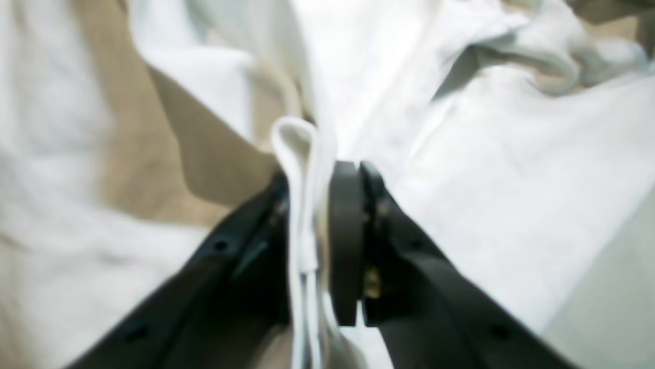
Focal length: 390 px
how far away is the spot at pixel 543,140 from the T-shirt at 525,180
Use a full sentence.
A straight line from the T-shirt at 525,180 to the spot at pixel 543,140 would be 1.9 centimeters long.

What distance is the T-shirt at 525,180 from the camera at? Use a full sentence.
The distance between the lens and the T-shirt at 525,180 is 15.6 centimeters.

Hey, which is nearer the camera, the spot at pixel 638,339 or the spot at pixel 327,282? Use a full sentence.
The spot at pixel 638,339 and the spot at pixel 327,282 differ in depth, and the closer of them is the spot at pixel 327,282.

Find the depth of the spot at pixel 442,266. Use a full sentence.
In this image, the depth of the spot at pixel 442,266 is roughly 7.8 centimeters.

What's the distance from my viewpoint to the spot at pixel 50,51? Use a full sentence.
The spot at pixel 50,51 has a depth from the camera of 16.1 centimeters.

